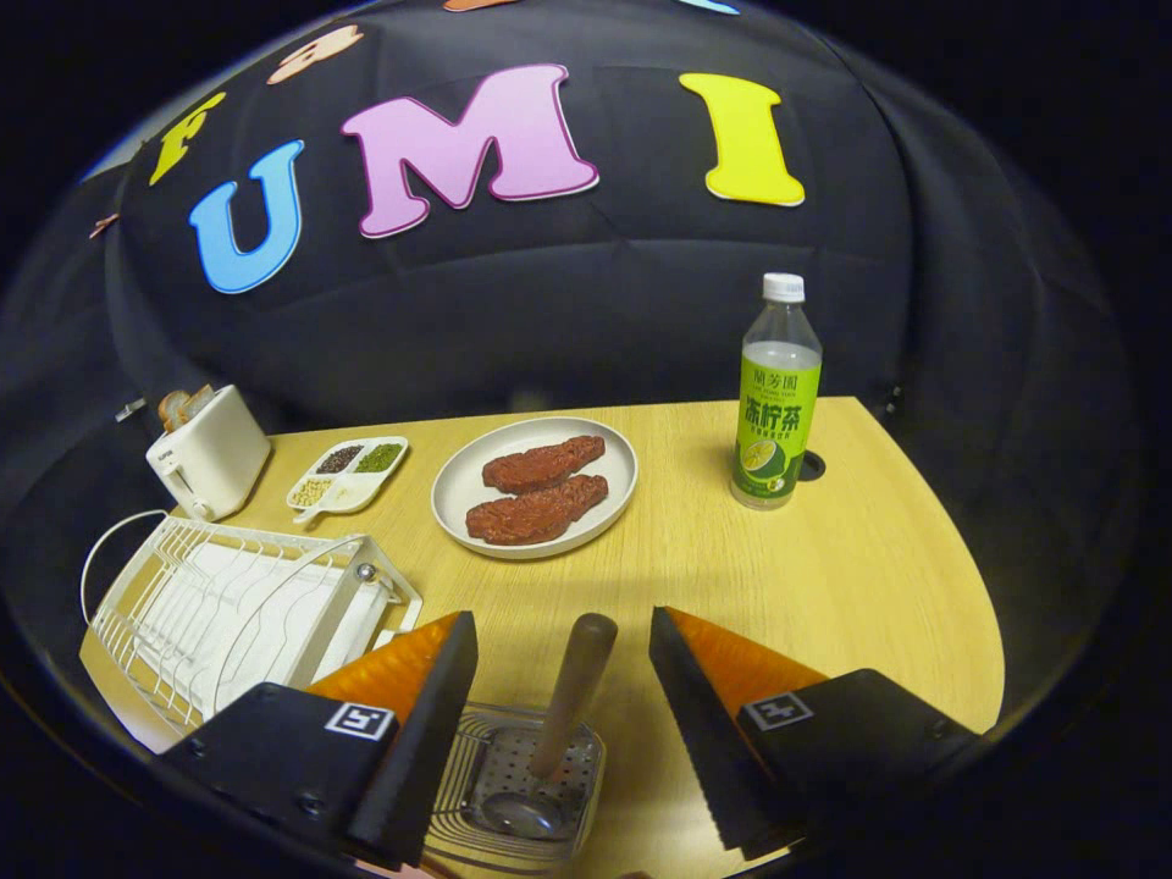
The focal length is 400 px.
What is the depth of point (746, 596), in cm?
23.3
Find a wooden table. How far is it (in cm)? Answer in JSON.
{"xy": [846, 574], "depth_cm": 21.9}
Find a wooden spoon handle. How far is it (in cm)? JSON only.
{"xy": [571, 690], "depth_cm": 10.4}
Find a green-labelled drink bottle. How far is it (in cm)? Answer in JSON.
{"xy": [778, 397], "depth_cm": 24.1}
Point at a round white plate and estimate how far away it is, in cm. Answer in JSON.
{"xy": [464, 486], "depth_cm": 39.2}
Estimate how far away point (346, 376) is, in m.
0.592
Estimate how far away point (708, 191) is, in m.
0.392
